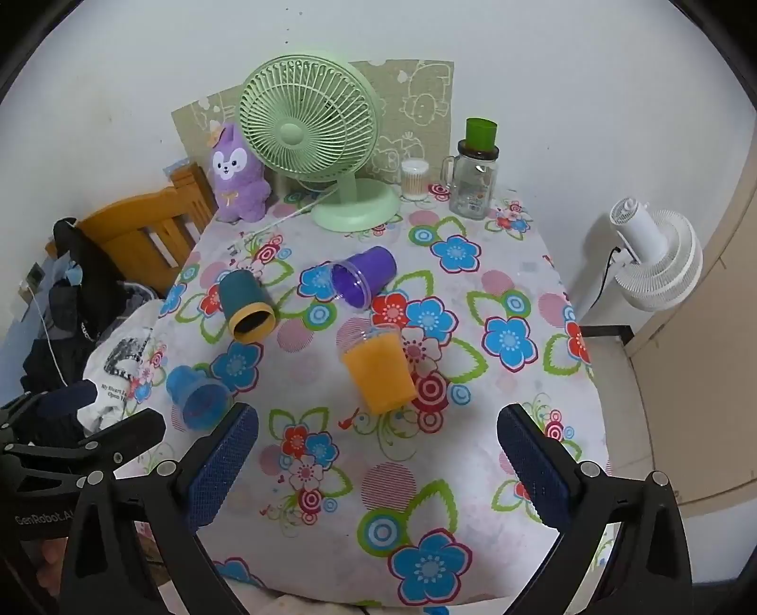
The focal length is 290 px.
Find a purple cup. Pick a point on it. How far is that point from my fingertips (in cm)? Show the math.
Where the fingertips would meet: pixel (378, 404), depth ~ 12.9 cm
Purple cup: pixel (358, 278), depth ~ 35.0 cm
Forward = object depth - fingertip depth = 35.0 - 12.9 = 22.1 cm
Right of the fingertips ~ -2.2 cm
Down from the fingertips ~ -9.1 cm
Straight-line distance = sqrt(forward**2 + right**2 + down**2) = sqrt(22.1**2 + (-2.2)**2 + (-9.1)**2) = 24.0 cm
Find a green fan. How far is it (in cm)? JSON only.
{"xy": [308, 111], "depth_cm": 28.3}
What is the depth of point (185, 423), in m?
0.27
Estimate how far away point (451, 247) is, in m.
0.47
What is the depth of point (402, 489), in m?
0.27
